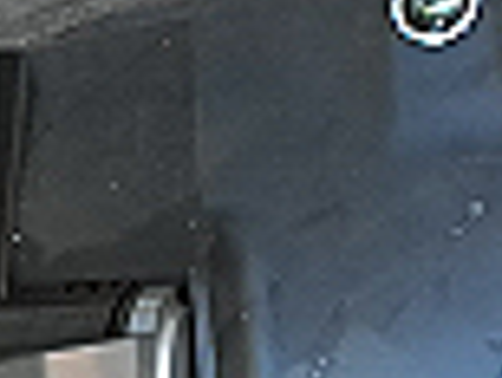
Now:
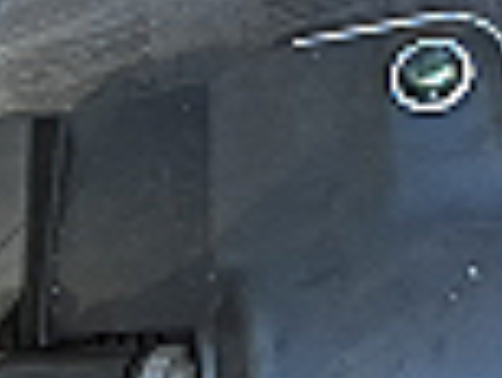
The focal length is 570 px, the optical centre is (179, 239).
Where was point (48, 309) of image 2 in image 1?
[10, 259]
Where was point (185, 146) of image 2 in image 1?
[164, 83]
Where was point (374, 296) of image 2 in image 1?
[375, 235]
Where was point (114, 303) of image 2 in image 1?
[86, 249]
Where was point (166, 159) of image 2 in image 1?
[143, 97]
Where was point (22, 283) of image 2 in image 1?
out of view
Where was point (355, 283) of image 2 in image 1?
[354, 222]
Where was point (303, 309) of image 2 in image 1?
[298, 250]
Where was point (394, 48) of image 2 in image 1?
out of view
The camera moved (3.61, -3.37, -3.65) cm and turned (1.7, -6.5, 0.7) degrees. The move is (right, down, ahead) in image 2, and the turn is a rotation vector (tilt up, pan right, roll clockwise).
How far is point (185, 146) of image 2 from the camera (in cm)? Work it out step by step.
Match in image 1: (164, 83)
Lens distortion: small
Corrected for the turn = (164, 83) rotated by (-1.7, 6.5, -0.7) degrees = (227, 100)
Parallax in y = 100 - 146 = -46 px
Pixels from centre = 100 - 239 = -139 px
Depth = (focal length * move down - pixels from centre * move ahead) / parallax = (570 * (-3.37) - (-139) * (-3.65)) / (-46) = (-1920.9 - 507.35) / (-46) = -2428.25 / (-46) = 52.8 cm
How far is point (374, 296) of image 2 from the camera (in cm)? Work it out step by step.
Match in image 1: (375, 235)
Lens distortion: small
Corrected for the turn = (375, 235) rotated by (-1.7, 6.5, -0.7) degrees = (451, 249)
Parallax in x = 451 - 374 = 77 px
Pixels from centre = 451 - 179 = 272 px
Depth = (focal length * move right - pixels from centre * move ahead) / parallax = (570 * 3.61 - 272 * (-3.65)) / 77 = (2057.7 - (-992.8)) / 77 = 3050.5 / 77 = 39.6 cm
